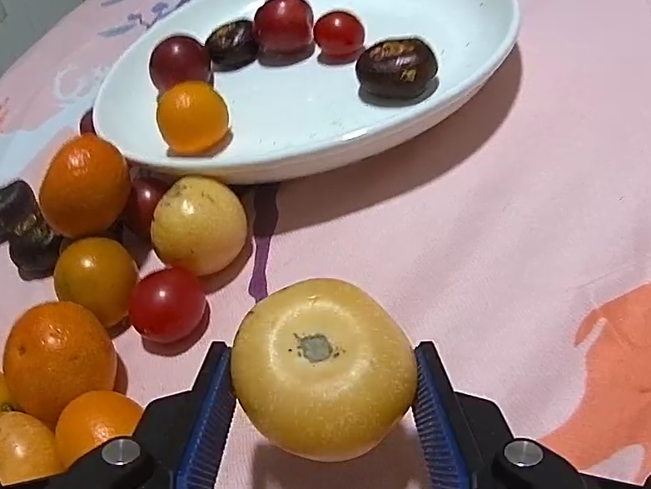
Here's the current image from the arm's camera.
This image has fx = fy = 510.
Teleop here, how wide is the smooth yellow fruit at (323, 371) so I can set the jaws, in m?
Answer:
Maybe 0.041 m.
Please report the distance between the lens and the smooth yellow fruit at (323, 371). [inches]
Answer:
It's 4.1 in away.
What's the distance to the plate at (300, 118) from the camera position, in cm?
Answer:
Looks like 26.3 cm.
